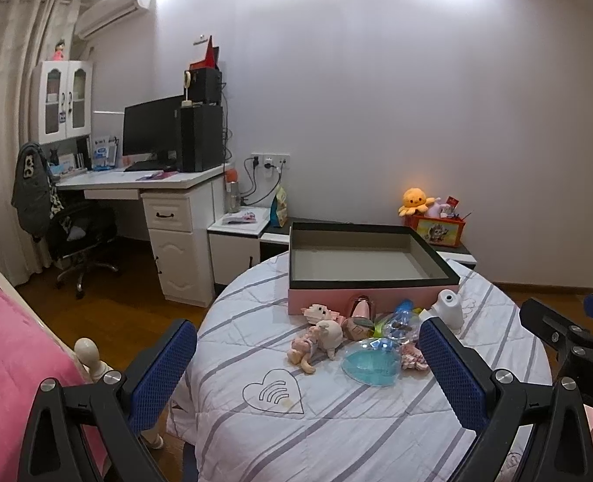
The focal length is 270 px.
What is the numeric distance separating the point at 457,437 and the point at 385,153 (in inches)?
59.04

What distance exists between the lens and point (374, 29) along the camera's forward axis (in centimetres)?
116.7

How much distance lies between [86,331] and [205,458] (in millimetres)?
1474

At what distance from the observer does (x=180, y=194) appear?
118.7 centimetres

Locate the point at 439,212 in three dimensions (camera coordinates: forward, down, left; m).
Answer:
(1.355, -0.159, -0.802)

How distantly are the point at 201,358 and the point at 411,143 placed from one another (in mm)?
1532

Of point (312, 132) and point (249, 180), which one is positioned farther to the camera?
point (249, 180)

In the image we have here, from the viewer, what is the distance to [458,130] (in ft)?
4.281

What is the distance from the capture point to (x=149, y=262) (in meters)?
1.874

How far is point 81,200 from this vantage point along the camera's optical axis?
135.9 cm

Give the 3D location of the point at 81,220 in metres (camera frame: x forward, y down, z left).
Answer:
(1.400, -0.141, 1.467)

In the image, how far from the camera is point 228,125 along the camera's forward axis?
1551mm

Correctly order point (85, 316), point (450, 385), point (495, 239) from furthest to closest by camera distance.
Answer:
point (495, 239) > point (85, 316) > point (450, 385)

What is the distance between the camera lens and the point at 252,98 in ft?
4.794

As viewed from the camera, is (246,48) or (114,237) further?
(114,237)

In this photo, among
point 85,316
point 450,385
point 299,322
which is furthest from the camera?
point 85,316

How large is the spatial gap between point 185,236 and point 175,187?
0.259m

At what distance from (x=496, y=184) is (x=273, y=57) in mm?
1610

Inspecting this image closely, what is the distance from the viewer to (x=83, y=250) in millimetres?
1404

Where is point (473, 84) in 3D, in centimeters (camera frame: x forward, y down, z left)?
(116.6, -95.7, -106.5)

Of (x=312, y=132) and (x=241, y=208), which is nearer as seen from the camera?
(x=312, y=132)

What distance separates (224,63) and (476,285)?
1.739 meters

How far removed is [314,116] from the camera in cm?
144.7
